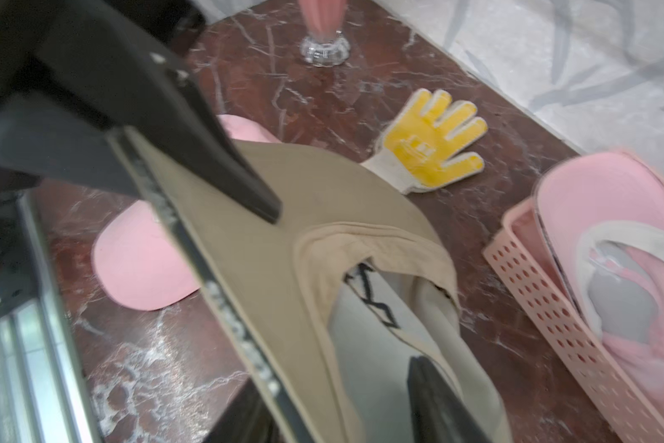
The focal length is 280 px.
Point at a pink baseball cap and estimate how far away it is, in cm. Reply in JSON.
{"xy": [143, 272], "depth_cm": 34.6}
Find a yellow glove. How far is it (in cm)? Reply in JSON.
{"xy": [433, 127], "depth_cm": 45.4}
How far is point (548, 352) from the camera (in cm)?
32.9
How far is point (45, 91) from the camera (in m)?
0.079
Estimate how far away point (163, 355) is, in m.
0.328
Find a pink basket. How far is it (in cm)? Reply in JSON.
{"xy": [657, 425], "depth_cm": 24.3}
